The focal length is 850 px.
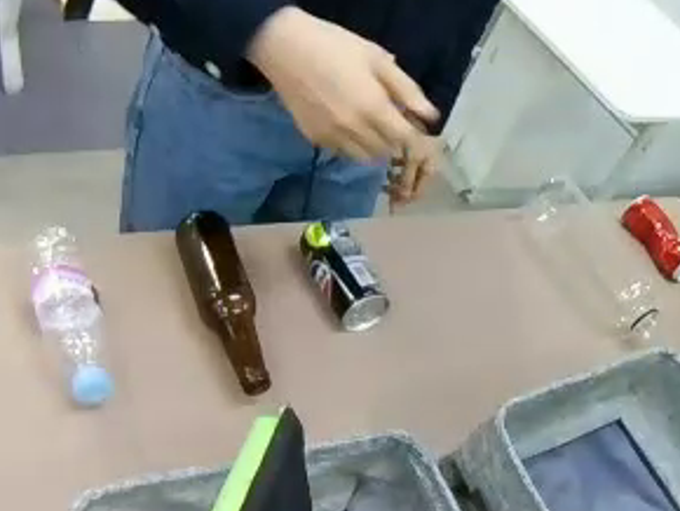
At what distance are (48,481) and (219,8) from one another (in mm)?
350

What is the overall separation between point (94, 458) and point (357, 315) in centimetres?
24.9

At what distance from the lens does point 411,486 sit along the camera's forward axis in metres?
0.626

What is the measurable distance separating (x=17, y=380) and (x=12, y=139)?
4.260 feet

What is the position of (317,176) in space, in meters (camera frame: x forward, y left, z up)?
(0.878, 0.024, 0.081)

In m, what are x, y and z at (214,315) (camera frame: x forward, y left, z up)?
(0.663, 0.099, -0.047)

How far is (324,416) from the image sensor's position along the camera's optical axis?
66.0 centimetres

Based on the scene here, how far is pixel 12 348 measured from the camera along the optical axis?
61.0 centimetres

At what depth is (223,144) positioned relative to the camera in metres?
0.792

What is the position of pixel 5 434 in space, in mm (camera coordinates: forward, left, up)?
(573, 243, -127)

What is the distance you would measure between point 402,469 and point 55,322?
285 millimetres

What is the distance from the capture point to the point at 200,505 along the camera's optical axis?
56.7 cm

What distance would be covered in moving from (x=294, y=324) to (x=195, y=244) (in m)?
0.104

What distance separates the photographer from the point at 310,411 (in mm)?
658

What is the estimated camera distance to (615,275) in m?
0.840

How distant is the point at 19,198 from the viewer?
164.5 centimetres

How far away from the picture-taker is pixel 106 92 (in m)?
1.929

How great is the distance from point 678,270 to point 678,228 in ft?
0.217
